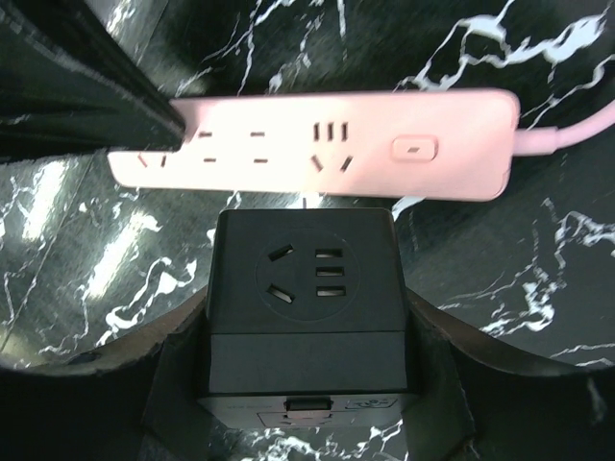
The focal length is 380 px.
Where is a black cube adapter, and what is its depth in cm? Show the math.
Pixel: (310, 348)
Endpoints: (208, 319), (410, 317)
Apparent span = √((410 - 208)² + (319 - 317)²) = 202 px
Physical span ≈ 5.5 cm
Distance = focal length · physical span / apparent span = 380 · 5.5 / 202 = 10.3 cm
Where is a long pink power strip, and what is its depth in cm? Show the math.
Pixel: (413, 143)
Endpoints: (184, 145), (514, 145)
Apparent span = 514 - 184 = 330 px
Physical span ≈ 15.0 cm
Distance = focal length · physical span / apparent span = 380 · 15.0 / 330 = 17.3 cm
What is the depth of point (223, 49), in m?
0.193
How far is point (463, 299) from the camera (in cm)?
21.5
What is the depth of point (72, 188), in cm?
26.2
